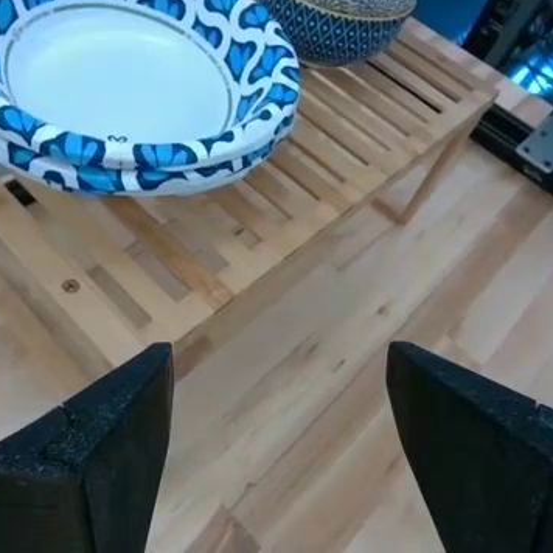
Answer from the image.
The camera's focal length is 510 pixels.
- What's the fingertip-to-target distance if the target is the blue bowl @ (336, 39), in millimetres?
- approx. 319 millimetres
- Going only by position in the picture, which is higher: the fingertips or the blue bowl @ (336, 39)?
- the blue bowl @ (336, 39)
